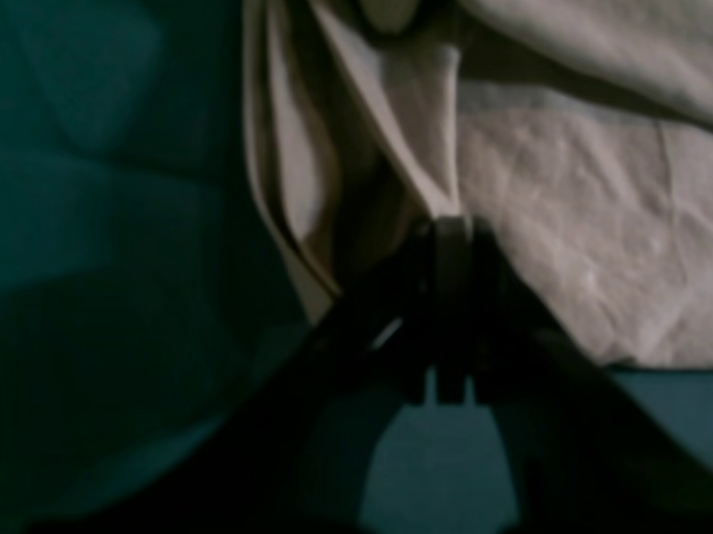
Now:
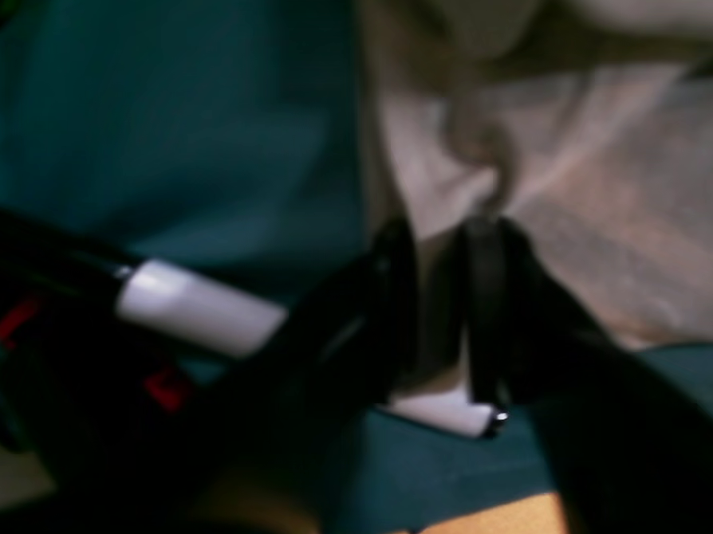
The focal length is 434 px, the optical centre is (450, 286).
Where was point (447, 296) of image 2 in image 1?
moved
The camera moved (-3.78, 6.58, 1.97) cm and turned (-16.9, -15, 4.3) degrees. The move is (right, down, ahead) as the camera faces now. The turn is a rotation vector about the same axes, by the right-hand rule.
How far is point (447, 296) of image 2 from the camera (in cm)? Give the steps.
Same point in image 1: it moved, so can't triangulate
Depth by eye ≈ 10.2 cm
